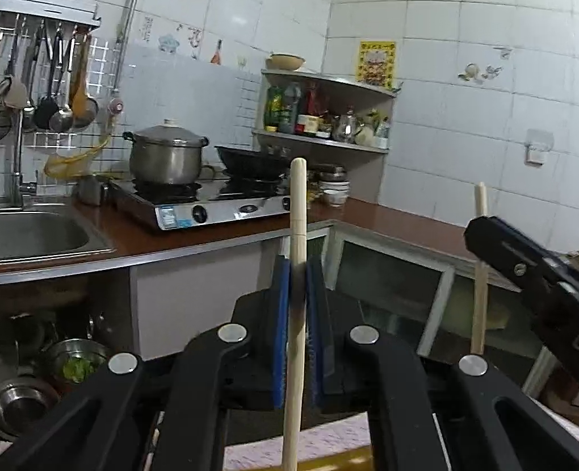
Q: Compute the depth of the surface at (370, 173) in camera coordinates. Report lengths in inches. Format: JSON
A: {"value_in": 76}
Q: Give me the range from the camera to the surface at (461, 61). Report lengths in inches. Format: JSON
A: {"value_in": 59}
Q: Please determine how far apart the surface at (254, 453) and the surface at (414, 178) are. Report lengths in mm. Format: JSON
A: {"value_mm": 1683}
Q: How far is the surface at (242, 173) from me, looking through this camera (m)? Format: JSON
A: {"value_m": 1.33}
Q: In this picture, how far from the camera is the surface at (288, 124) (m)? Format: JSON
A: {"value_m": 1.71}
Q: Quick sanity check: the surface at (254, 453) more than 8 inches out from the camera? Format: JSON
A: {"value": true}
